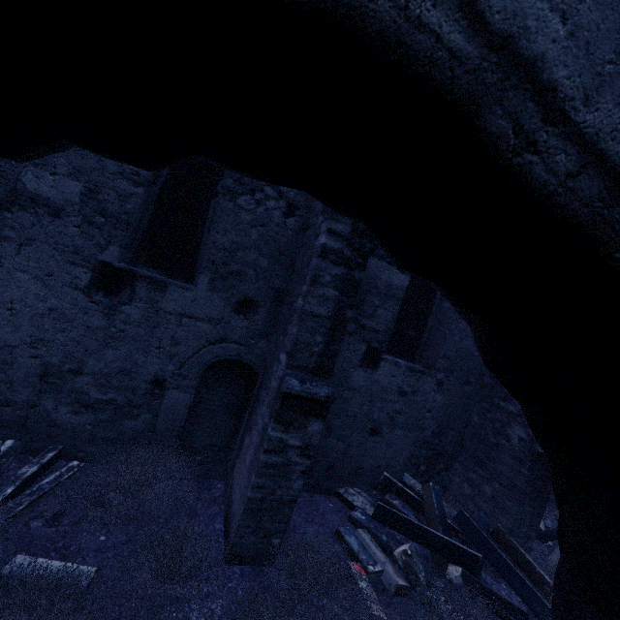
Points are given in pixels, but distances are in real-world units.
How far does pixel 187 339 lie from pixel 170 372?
54 centimetres

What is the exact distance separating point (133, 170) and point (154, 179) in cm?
38

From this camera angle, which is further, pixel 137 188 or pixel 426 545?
pixel 426 545

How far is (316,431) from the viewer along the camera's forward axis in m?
3.65

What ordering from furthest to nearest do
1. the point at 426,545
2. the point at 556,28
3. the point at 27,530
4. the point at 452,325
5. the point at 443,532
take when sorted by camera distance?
the point at 452,325, the point at 443,532, the point at 426,545, the point at 27,530, the point at 556,28

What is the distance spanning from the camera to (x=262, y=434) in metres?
3.76

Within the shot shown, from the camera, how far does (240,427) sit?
16.2 ft

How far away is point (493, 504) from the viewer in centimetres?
522

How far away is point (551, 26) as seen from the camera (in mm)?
531

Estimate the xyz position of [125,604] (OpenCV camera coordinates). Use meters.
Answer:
(-1.57, 2.51, 2.64)

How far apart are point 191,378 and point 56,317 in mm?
1889

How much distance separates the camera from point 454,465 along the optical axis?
6.12 m

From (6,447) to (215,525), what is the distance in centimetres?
284

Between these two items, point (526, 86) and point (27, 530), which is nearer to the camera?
point (526, 86)

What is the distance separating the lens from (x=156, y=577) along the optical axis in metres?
2.97

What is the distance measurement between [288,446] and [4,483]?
320 cm

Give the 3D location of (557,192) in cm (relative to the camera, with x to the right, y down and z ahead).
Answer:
(48, -23, 61)

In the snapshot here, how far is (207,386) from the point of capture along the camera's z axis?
4.70 metres

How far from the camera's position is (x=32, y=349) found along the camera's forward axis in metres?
4.03

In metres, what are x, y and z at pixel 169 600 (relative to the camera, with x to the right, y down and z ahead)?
(-1.37, 2.82, 3.02)

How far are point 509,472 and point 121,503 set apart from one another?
18.9 ft

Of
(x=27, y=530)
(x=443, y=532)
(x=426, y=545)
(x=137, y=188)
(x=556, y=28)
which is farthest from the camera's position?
(x=443, y=532)
